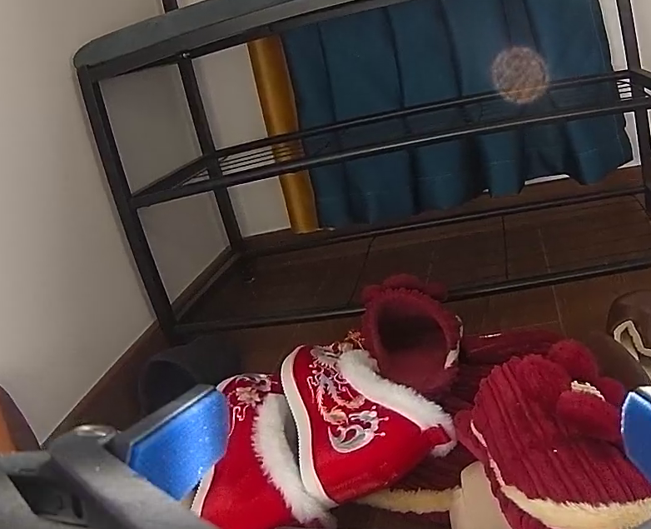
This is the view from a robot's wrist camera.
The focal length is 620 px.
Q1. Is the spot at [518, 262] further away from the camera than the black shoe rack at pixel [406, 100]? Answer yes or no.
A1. No.

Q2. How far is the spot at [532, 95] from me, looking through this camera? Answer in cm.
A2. 95.9cm.

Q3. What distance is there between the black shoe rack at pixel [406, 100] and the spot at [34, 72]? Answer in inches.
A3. 23.6in.

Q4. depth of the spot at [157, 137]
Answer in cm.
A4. 101.0cm.

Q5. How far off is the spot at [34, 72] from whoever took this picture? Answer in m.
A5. 0.734m.

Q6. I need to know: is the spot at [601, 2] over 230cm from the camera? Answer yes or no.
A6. No.

